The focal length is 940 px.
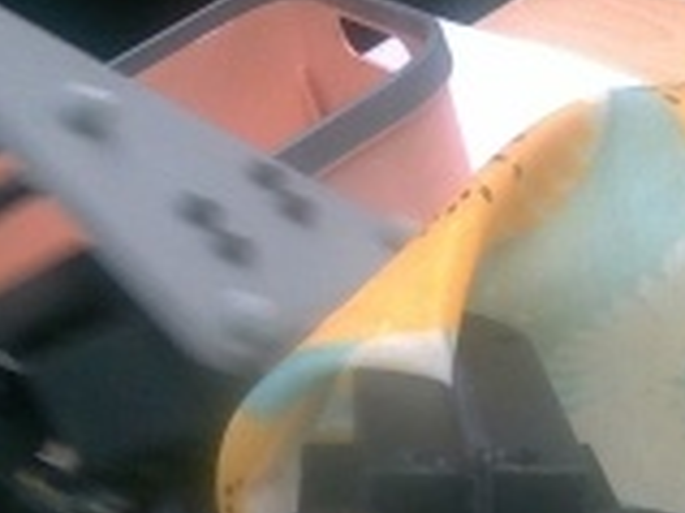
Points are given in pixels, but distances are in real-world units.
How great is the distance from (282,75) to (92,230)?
401 millimetres

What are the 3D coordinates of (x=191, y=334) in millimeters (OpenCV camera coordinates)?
(-19, 10, 119)

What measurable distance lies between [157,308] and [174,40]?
397 millimetres

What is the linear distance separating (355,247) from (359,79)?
32.7cm

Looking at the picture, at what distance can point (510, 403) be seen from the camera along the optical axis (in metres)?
0.090

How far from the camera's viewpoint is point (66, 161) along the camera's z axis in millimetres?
122

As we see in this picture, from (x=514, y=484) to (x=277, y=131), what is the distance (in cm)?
45.8

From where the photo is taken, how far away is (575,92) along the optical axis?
18.16 inches

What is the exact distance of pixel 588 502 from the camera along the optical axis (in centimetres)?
7.8

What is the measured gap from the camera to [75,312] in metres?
0.153

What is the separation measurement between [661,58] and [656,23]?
0.043 meters

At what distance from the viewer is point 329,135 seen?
332 millimetres

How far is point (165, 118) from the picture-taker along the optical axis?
5.64 inches

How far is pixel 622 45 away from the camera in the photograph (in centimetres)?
51.5

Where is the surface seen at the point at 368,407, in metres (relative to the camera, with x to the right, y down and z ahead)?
(0.003, 0.015, 0.091)

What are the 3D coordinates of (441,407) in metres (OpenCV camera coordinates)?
(0.010, 0.015, 0.091)

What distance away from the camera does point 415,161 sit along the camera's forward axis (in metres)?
0.355
